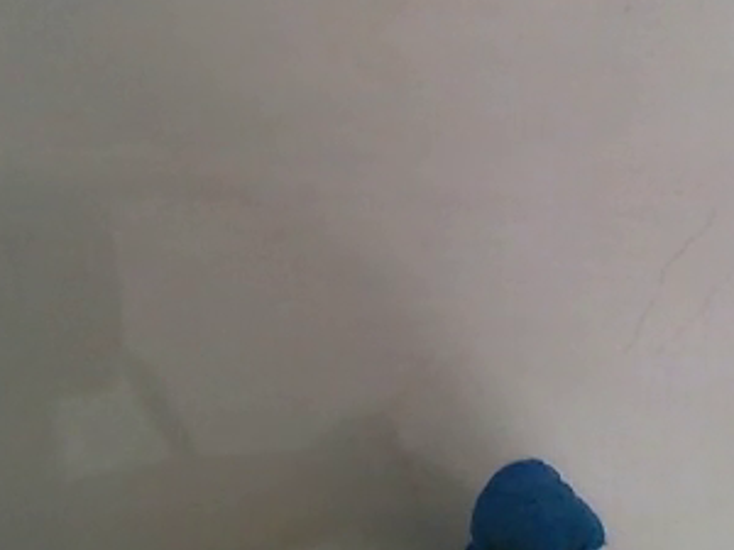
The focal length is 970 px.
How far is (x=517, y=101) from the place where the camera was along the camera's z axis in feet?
0.36

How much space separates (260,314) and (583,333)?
3.9cm

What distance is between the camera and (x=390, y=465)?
0.10 meters

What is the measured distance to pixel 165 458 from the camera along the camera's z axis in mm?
97

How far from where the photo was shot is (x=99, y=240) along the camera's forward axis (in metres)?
0.10

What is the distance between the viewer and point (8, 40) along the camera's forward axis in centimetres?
9.2

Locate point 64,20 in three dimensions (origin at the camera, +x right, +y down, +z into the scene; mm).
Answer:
(-28, -24, 94)

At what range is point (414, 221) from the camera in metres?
0.11

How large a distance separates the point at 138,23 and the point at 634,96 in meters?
0.06

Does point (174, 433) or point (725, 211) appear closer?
point (174, 433)

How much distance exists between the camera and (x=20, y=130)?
3.65 inches

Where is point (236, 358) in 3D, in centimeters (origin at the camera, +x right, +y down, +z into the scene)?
(-1.3, 0.8, 10.0)

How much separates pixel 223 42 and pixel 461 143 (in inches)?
1.09

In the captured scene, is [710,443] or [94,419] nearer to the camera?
[94,419]

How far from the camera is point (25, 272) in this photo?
0.09 meters

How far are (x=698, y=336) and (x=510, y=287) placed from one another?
2.9 cm

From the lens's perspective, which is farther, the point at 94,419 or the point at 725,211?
the point at 725,211

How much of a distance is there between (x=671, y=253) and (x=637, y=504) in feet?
0.10

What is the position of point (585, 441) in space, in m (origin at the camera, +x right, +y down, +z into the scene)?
(0.027, 0.020, 0.114)

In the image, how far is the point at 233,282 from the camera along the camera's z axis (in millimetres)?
99

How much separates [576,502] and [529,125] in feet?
0.14
